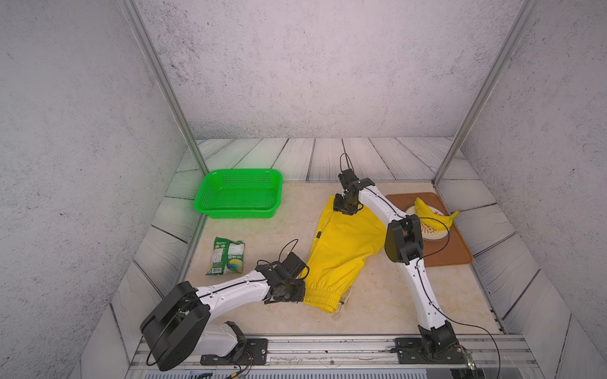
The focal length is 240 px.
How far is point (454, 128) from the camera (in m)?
1.041
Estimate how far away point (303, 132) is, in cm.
106.2
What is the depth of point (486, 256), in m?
0.932
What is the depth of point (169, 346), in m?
0.413
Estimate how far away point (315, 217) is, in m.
1.085
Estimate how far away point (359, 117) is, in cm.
100.2
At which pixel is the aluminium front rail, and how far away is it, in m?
(318, 358), 0.735 m
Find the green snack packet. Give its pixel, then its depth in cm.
(228, 256), 93.7 cm
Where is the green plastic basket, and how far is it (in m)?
(221, 193), 1.180 m
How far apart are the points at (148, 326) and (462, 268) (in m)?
1.011
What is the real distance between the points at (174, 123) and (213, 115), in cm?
15.5
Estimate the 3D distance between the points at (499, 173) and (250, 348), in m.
1.041
